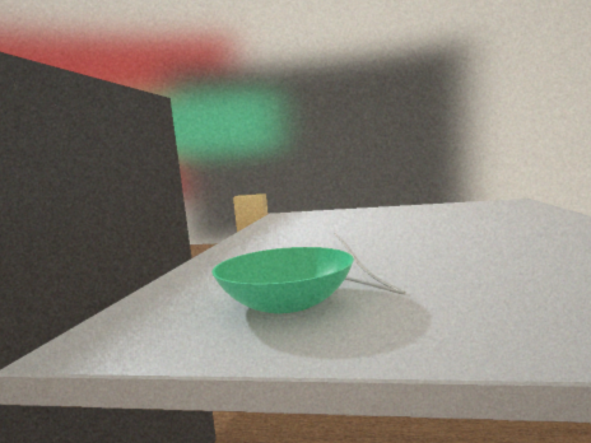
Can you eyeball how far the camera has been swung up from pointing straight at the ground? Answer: 81°
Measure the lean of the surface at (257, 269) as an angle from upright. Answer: 36°
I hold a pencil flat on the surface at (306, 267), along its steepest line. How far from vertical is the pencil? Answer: 40°
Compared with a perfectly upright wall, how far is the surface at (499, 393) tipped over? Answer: 0°
